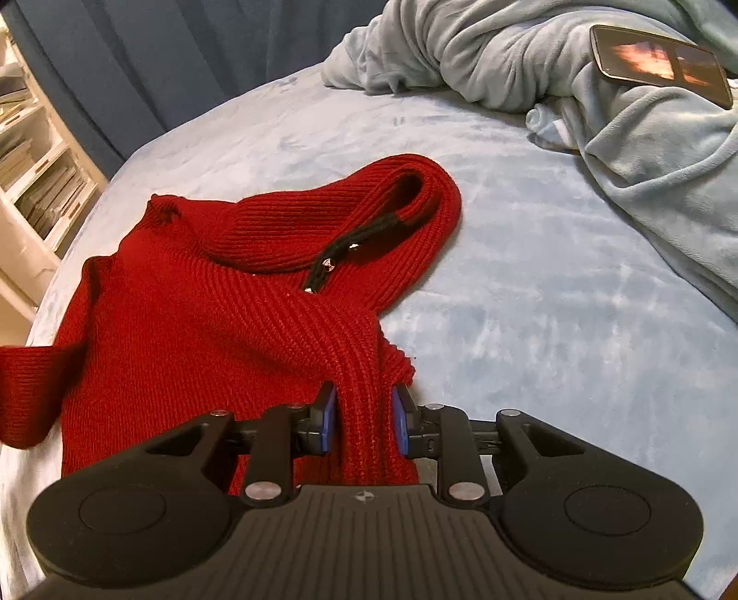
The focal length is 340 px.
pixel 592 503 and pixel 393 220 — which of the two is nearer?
pixel 592 503

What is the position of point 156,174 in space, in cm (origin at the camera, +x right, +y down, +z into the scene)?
(-55.8, -36.2, 75.0)

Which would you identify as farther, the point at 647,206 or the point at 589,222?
the point at 589,222

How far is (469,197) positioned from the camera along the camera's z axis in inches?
13.45

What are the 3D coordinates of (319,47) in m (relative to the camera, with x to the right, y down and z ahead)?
(-0.160, -0.909, 0.940)

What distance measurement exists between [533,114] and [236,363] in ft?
1.449

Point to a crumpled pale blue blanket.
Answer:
(623, 93)

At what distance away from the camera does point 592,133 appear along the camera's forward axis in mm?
278

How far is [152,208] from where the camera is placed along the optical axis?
17.78 inches

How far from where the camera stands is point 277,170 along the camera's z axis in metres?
0.502

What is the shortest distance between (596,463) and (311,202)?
0.302 metres

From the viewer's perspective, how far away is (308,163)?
1.596 ft

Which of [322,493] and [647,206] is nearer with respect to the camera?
[322,493]

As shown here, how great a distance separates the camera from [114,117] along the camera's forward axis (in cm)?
87.4

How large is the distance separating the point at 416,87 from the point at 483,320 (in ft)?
1.883

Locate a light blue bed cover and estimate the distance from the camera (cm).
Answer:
(531, 286), 25.7 cm

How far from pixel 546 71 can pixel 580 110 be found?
0.062 meters

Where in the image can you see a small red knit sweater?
(222, 323)

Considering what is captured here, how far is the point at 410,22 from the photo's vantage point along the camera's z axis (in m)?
0.411

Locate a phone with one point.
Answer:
(660, 65)

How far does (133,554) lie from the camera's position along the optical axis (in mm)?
34
